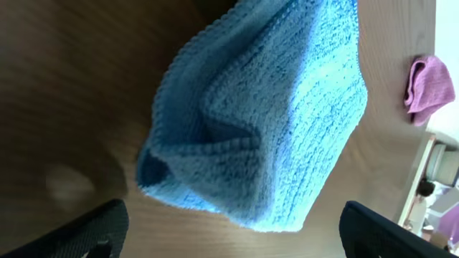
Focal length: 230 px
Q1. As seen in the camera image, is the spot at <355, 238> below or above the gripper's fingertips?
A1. Below.

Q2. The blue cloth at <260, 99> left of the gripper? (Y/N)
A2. N.

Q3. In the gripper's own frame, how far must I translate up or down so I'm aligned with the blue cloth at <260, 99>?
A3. 4.0cm up.

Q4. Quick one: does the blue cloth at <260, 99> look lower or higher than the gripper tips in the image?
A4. Higher.

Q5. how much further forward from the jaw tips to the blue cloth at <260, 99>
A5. 2.4cm.

